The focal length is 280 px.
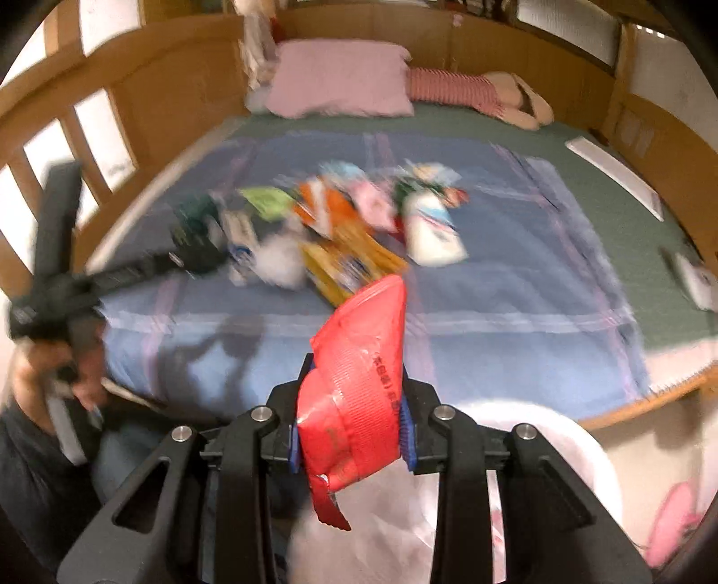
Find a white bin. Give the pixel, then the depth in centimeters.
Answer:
(561,431), 16.1 centimeters

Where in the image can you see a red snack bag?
(359, 387)

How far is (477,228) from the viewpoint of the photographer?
41.4 centimetres

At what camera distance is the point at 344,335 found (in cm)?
9.8

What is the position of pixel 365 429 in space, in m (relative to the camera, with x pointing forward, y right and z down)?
(0.085, 0.003, 0.046)

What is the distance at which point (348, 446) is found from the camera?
85mm

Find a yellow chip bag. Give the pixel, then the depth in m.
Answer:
(346, 265), 0.309 m

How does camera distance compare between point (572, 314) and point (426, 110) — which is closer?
point (572, 314)

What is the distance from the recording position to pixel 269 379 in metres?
0.278

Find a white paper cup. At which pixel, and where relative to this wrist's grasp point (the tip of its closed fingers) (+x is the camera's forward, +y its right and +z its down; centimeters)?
(431, 229), offset (20.9, 9.6, -11.6)

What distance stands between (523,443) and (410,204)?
0.348 m

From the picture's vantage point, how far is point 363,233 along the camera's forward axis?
0.327m

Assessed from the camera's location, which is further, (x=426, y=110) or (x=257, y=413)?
(x=426, y=110)

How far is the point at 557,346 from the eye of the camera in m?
0.285

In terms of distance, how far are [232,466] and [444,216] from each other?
1.207 ft

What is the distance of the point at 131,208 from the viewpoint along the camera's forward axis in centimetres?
45.9

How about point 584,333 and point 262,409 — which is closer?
point 262,409

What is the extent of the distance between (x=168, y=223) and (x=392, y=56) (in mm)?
959

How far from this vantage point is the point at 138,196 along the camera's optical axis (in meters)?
0.474

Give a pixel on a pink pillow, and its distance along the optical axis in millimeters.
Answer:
(341, 77), 720 millimeters

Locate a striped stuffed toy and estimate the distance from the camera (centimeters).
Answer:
[471,95], 82.0 centimeters

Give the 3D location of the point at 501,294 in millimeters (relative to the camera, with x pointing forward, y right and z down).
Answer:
(337, 198, 3)

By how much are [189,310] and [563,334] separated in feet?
1.683
